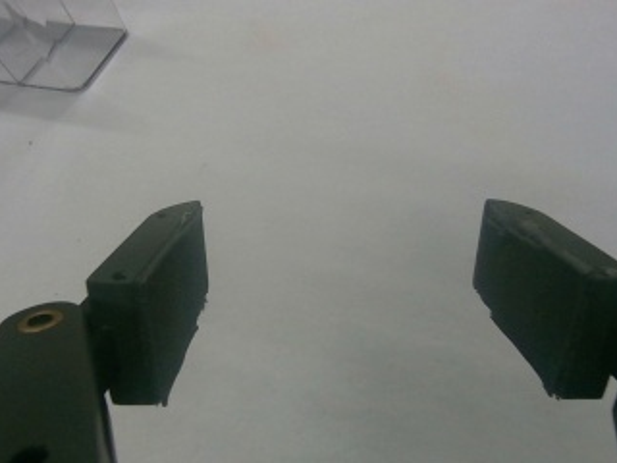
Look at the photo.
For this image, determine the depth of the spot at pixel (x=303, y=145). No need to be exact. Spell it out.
twenty centimetres
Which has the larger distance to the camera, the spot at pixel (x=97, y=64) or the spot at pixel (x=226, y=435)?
the spot at pixel (x=97, y=64)
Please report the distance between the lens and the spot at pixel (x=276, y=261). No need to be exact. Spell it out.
seventeen centimetres
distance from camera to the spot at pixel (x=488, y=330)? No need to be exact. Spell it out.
fourteen centimetres
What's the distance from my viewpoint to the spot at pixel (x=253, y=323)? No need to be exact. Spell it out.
sixteen centimetres
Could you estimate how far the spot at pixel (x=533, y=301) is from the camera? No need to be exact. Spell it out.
eight centimetres
